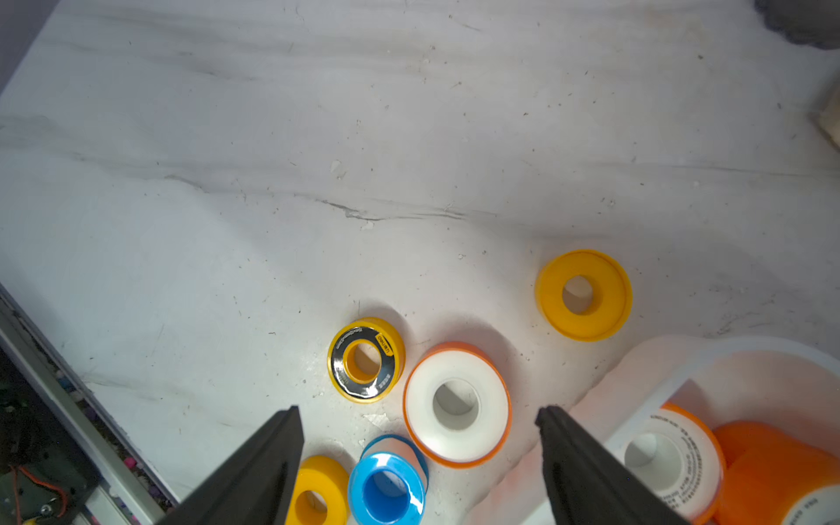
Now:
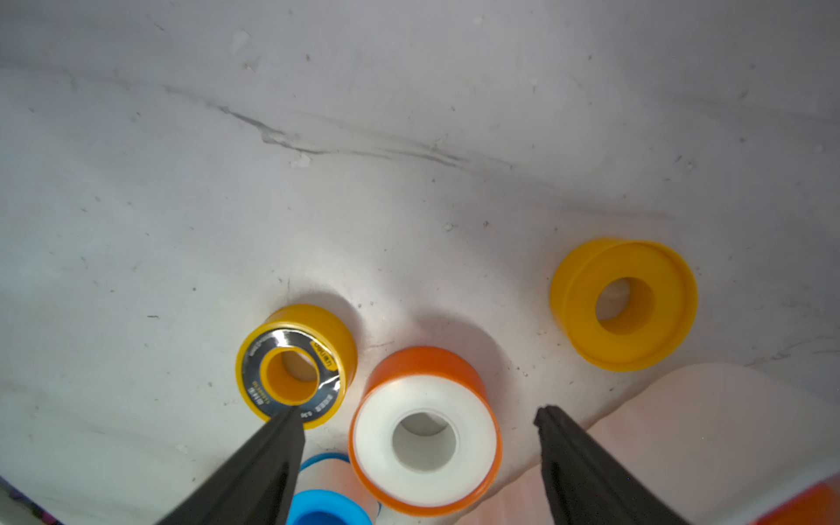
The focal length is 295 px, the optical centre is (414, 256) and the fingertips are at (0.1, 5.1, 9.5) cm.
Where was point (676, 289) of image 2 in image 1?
[615, 281]
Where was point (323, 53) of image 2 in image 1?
[380, 165]
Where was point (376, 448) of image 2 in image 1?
[422, 411]
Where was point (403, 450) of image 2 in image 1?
[442, 417]
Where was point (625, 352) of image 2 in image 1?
[591, 328]
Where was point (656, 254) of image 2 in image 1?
[595, 258]
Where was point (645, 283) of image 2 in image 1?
[592, 278]
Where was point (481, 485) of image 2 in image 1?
[501, 438]
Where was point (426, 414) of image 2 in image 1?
[455, 387]
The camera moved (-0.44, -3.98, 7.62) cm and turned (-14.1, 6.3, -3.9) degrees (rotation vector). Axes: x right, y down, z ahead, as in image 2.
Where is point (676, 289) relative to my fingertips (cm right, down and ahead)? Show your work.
In image 1: (615, 281)
Lens distortion: small
Without the rotation = (615, 281) rotated by (14.1, -6.3, 3.9) degrees = (572, 220)
Disparity in x = 572 - 676 = -104 px
Pixels from centre = 572 - 414 = 158 px
Depth = (focal length * move right - pixels from centre * move ahead) / disparity = (295 * (-0.44) - 158 * 7.62) / (-104) = (-129.8 - 1203.96) / (-104) = -1333.76 / (-104) = 12.8 cm
Right of the camera = (x - centre x) * depth / focal length = (676 - 414) * 12.8 / 295 = 11.4 cm
Down from the camera = (y - centre y) * depth / focal length = (289 - 256) * 12.8 / 295 = 1.4 cm
From the fingertips = (right, down, depth) - fingertips = (11.4, 1.4, 12.8) - (0.1, 5.1, 9.5) = (11.3, -3.7, 3.3) cm
Between the fingers? no
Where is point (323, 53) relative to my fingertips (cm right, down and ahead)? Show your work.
In image 1: (380, 165)
Lens distortion: small
Without the rotation = (380, 165) rotated by (14.1, -6.3, 3.9) degrees = (350, 70)
Disparity in x = 350 - 323 = 27 px
Pixels from centre = 350 - 414 = -64 px
Depth = (focal length * move right - pixels from centre * move ahead) / disparity = (295 * (-0.44) - (-64) * 7.62) / 27 = (-129.8 - (-487.68)) / 27 = 357.88 / 27 = 13.3 cm
Right of the camera: about -4.1 cm
Down from the camera: about -8.5 cm
From the fingertips = (right, down, depth) - fingertips = (-4.1, -8.5, 13.3) - (0.1, 5.1, 9.5) = (-4.2, -13.6, 3.8) cm
Between the fingers? no
